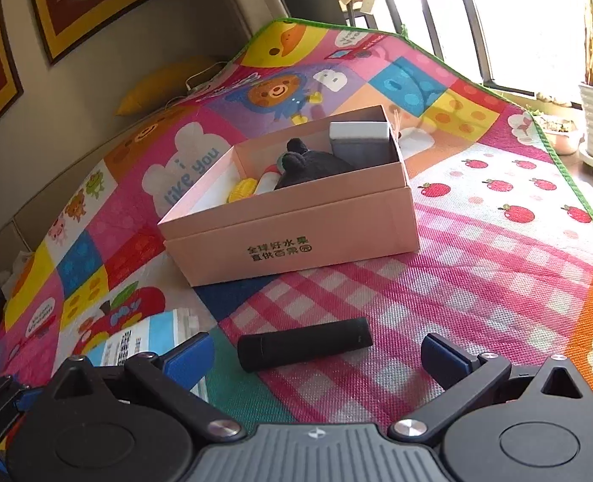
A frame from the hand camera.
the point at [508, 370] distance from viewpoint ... 6.9 centimeters.
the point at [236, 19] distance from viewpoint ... 65.0 centimeters.
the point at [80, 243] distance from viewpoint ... 45.7 centimeters.
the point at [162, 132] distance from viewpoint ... 48.8 centimeters.
